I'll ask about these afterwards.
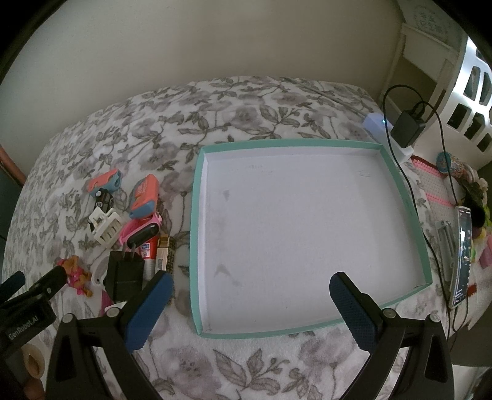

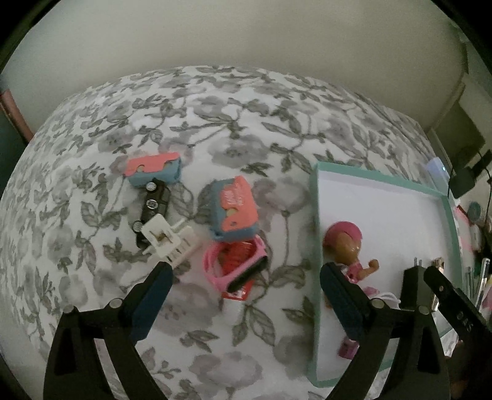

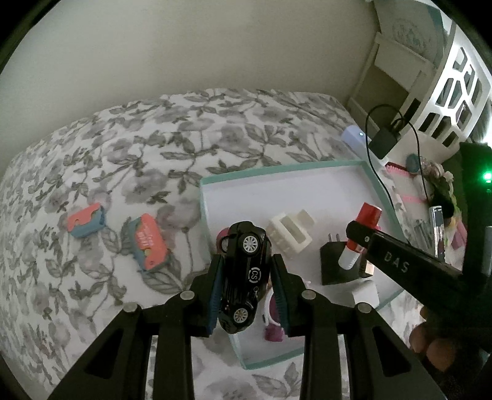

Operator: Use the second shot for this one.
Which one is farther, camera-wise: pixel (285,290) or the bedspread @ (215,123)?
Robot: the bedspread @ (215,123)
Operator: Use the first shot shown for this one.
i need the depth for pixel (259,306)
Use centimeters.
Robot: approximately 18.1 cm
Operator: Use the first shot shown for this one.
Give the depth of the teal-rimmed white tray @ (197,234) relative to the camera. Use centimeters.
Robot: approximately 19.3 cm
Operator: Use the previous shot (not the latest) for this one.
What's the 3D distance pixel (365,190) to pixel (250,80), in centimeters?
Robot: approximately 29.4 cm
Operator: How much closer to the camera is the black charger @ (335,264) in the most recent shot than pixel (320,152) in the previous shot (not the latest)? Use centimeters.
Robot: 4.1 cm
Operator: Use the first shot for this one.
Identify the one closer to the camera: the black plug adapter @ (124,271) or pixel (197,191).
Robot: the black plug adapter @ (124,271)
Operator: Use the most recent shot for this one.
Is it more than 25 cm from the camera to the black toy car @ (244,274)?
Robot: no
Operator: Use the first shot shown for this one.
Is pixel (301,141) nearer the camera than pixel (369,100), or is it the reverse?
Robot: pixel (301,141)
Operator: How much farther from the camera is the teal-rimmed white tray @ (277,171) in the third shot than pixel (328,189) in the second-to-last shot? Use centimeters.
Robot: 4.9 cm
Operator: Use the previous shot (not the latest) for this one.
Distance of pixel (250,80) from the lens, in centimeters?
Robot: approximately 31.4 cm
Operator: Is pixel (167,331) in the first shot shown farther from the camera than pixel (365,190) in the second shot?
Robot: no
